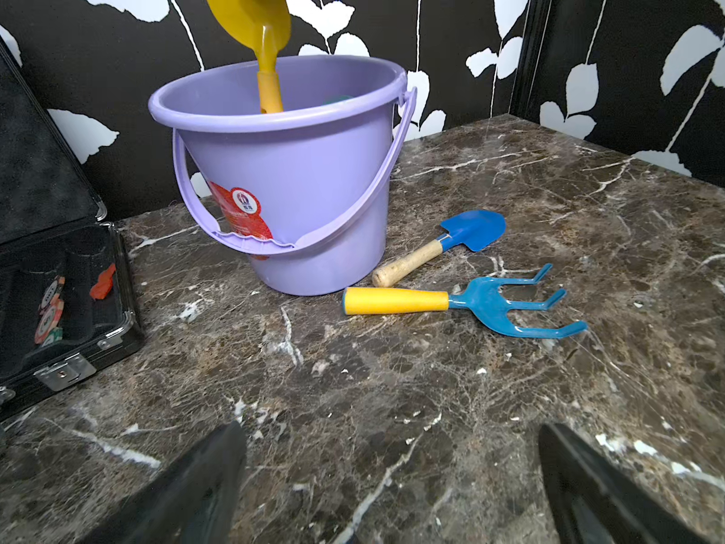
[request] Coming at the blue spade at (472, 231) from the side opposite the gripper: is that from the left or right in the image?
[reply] right
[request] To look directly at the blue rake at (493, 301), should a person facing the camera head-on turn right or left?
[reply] left
